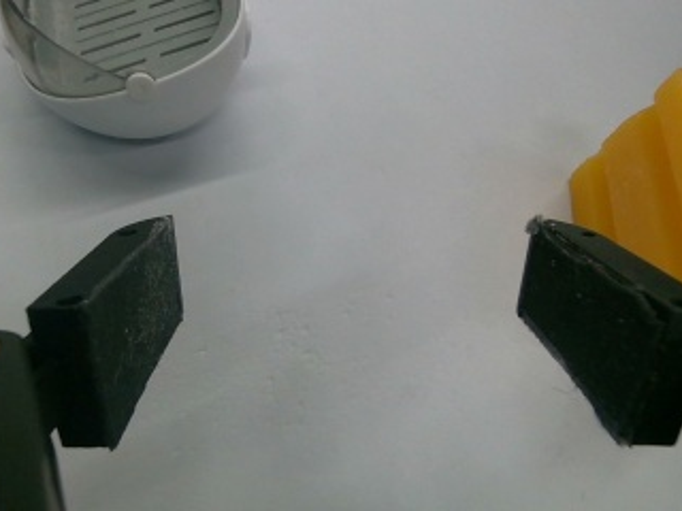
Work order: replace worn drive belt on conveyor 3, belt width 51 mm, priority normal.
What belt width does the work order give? The belt width given is 51 mm.
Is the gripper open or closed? The gripper is open.
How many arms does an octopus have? Eight arms
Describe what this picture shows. Two black gripper fingers sit apart over a white surface, with part of a pale rounded container with a slotted inside at the top left and part of a ridged yellow-orange object at the right.
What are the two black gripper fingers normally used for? They are used for grasping and holding objects.
What margin of depth does the spot @ column 131, row 58 have over pixel column 7, row 275? Answer in inches. approx. 1.0 inches
